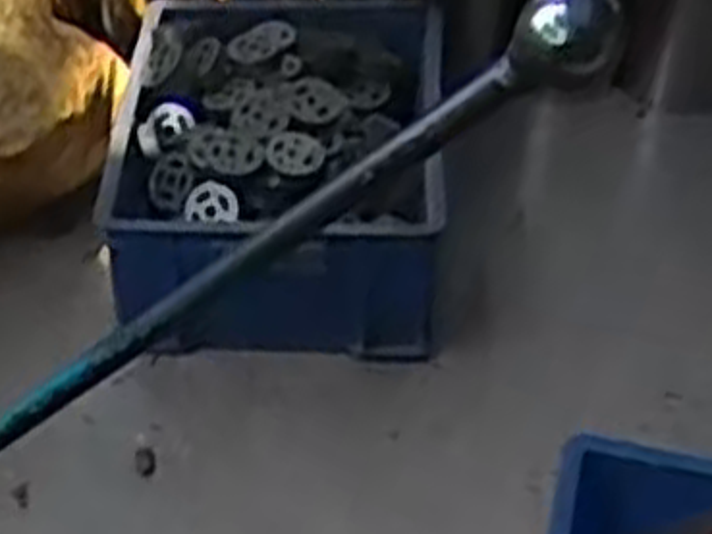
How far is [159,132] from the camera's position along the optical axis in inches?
54.24

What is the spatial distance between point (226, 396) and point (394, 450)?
158mm

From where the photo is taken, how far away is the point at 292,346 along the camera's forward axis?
132.2 cm

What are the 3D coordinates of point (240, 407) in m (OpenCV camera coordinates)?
(-0.103, 0.126, 1.264)

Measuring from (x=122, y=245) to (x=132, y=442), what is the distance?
173 millimetres

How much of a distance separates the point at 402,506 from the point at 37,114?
0.519 meters

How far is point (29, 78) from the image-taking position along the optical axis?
1366 mm

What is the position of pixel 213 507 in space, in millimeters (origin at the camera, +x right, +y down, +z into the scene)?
(-117, 198, 1156)

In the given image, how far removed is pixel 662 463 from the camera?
3.371 ft

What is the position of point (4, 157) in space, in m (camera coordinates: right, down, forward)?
(-0.330, -0.103, 1.328)

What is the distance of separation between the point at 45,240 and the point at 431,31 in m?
0.464

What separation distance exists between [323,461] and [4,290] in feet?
1.367

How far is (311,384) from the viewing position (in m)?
1.304

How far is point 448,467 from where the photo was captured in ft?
3.989

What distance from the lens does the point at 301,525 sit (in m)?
1.142

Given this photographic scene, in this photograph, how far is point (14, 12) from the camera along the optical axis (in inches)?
58.71

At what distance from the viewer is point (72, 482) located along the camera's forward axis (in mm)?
1159
